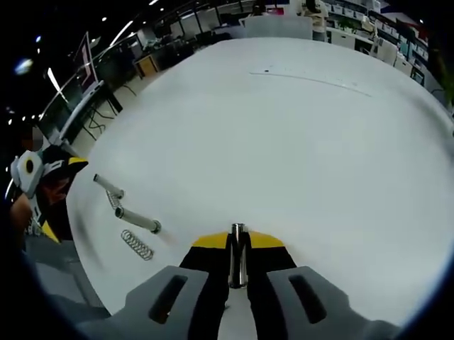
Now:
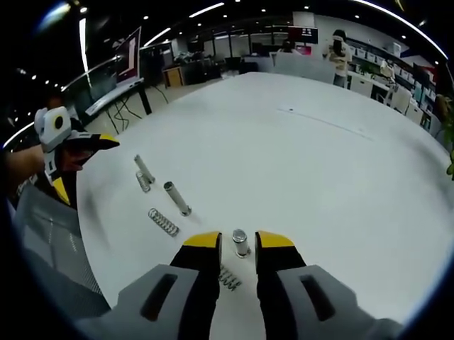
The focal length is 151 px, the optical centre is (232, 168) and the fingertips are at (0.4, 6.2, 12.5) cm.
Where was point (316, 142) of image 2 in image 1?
[304, 103]
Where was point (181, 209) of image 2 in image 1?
[150, 228]
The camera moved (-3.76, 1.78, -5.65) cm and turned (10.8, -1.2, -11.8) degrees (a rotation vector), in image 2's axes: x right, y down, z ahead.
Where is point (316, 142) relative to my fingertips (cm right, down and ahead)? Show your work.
Match in image 1: (304, 103)
Lens distortion: too large to triangulate
Estimated depth ≈ 27.6 cm
Right of the camera ≈ 17.4 cm
Down from the camera ≈ -5.5 cm
Offset = (right, down, depth) - fingertips = (17.4, -5.5, 27.6) - (0.4, 6.2, 12.5) = (17.0, -11.7, 15.1) cm
Would the fingertips close on that exact spot? no
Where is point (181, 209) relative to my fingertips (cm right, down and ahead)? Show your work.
Match in image 1: (150, 228)
Lens distortion: too large to triangulate
Estimated depth ≈ 18.4 cm
Right of the camera ≈ -6.6 cm
Down from the camera ≈ 5.4 cm
Offset = (right, down, depth) - fingertips = (-6.6, 5.4, 18.4) - (0.4, 6.2, 12.5) = (-7.0, -0.8, 5.9) cm
Would the fingertips close on that exact spot? no
